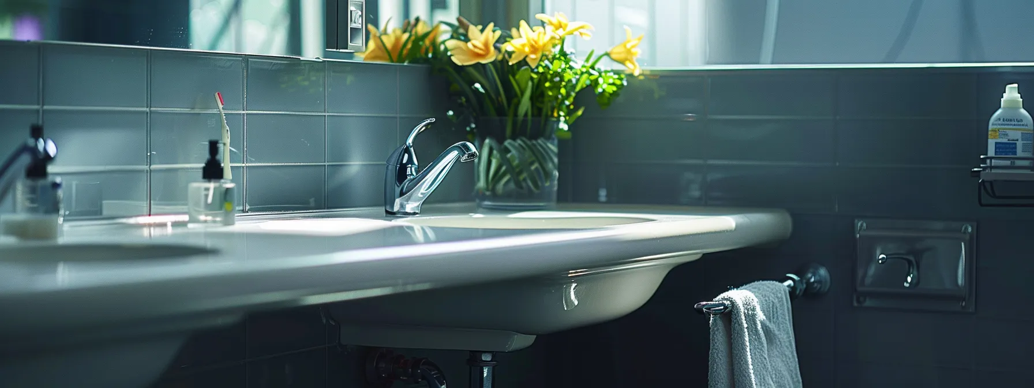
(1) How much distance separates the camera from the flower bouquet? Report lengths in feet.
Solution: Depth: 8.9 ft.
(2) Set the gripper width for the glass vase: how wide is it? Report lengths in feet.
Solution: Somewhere near 0.5 ft.
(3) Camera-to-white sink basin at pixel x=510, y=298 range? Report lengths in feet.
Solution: Close to 6.9 ft.
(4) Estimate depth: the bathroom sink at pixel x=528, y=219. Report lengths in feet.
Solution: Roughly 8.2 ft from the viewpoint.
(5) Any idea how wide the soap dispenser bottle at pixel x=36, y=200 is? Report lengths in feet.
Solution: Close to 0.2 ft.
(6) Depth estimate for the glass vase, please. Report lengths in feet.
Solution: Around 8.6 ft.
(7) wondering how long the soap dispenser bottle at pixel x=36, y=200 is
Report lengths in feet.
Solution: Around 0.5 ft, longest side.
